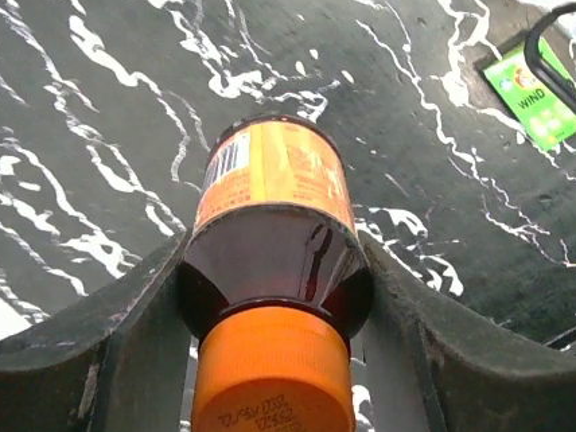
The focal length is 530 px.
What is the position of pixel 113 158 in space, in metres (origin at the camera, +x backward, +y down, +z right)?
(-0.348, -0.039, -0.116)

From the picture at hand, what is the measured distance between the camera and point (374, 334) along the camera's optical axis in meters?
0.122

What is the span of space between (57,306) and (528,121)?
0.351 meters

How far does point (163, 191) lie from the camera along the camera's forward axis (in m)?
0.354

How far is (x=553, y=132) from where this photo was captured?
0.291 m

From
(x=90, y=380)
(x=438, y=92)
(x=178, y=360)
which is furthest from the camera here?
(x=438, y=92)

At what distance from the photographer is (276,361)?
8.8cm

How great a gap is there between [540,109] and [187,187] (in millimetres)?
219

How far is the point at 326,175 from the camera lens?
13.6cm

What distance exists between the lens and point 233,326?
9.6 cm

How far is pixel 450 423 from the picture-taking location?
0.228 feet

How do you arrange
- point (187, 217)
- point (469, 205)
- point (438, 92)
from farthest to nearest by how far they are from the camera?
point (187, 217) > point (469, 205) > point (438, 92)

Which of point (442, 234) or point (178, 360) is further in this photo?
point (442, 234)

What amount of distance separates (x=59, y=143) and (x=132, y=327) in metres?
0.298

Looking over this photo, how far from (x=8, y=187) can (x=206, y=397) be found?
0.335 meters

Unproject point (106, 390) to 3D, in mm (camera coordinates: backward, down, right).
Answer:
(-76, 25, -26)

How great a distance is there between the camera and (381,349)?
0.378ft

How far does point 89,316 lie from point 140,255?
295 millimetres

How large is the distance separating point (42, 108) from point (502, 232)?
30.9cm

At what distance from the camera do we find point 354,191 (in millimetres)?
339

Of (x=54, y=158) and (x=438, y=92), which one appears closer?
(x=438, y=92)

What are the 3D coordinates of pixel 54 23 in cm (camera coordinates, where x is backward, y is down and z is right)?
(-31.5, -11.8, -14.4)

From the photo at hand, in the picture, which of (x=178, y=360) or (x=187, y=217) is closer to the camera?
(x=178, y=360)
